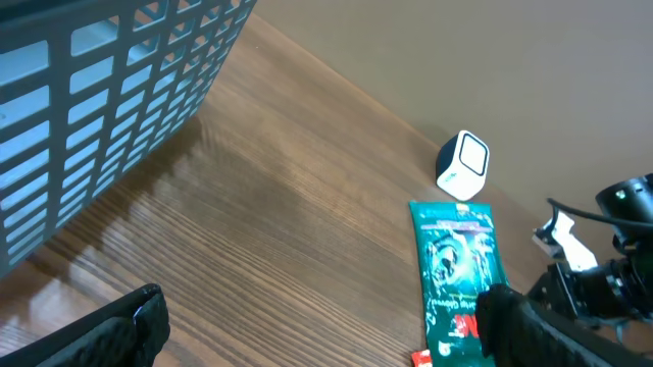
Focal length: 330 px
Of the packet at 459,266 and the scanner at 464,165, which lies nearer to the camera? The packet.
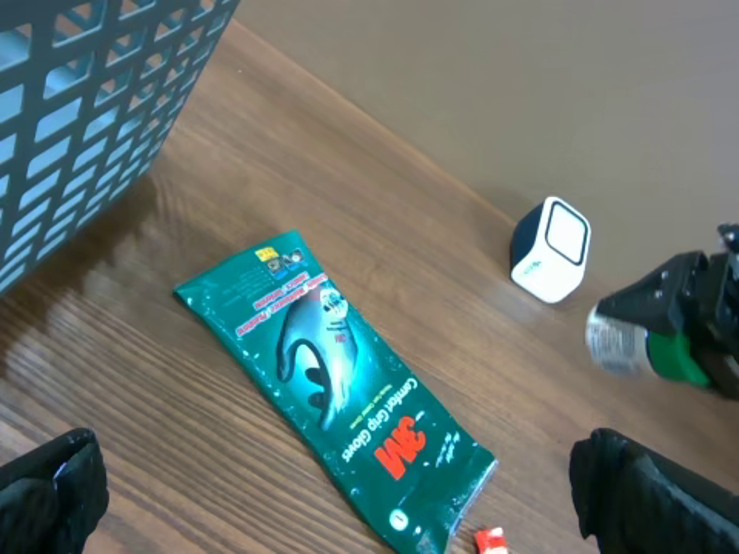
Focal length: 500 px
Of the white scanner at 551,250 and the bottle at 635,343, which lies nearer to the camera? The bottle.
